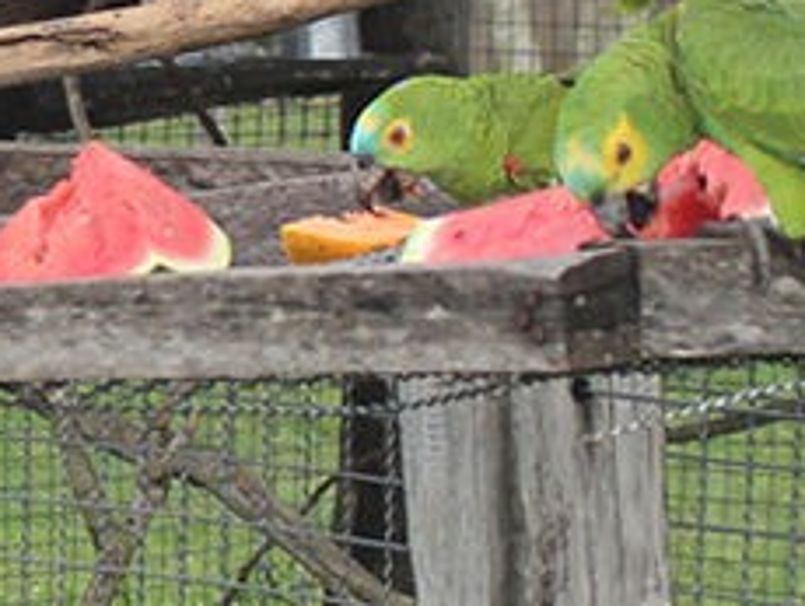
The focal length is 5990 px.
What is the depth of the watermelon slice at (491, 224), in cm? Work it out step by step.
Edges: (397, 259), (594, 213)
Physical size ~ 16.9 cm
Size in pixels = sqrt((594 - 397)**2 + (259 - 213)**2) = 202 px
Distance = focal length * physical size / size in pixels = 5990 * 16.9 / 202 = 501.1 cm
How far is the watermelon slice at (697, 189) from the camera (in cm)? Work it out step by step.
Edges: (649, 217), (768, 217)
Physical size ~ 10.0 cm
Size in pixels = 768 - 649 = 119 px
Distance = focal length * physical size / size in pixels = 5990 * 10.0 / 119 = 503.4 cm
